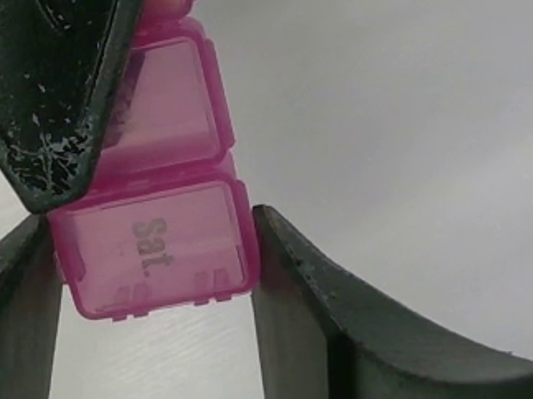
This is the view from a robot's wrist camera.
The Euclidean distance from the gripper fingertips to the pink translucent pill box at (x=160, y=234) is 24 mm.
